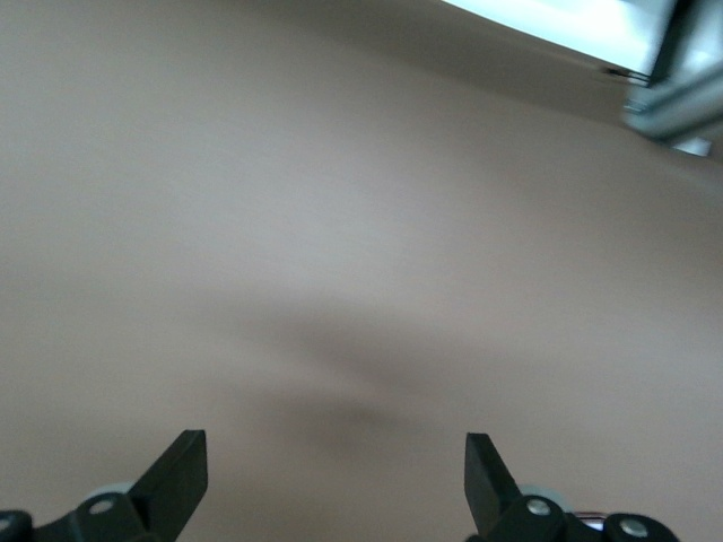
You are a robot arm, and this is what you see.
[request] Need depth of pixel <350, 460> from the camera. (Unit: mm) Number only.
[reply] 370
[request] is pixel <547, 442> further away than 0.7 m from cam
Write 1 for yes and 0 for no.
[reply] 0
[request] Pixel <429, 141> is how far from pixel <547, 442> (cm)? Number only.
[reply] 27.4
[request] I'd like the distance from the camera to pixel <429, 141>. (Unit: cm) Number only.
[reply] 36.6
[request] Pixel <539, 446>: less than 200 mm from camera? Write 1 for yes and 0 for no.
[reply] 0
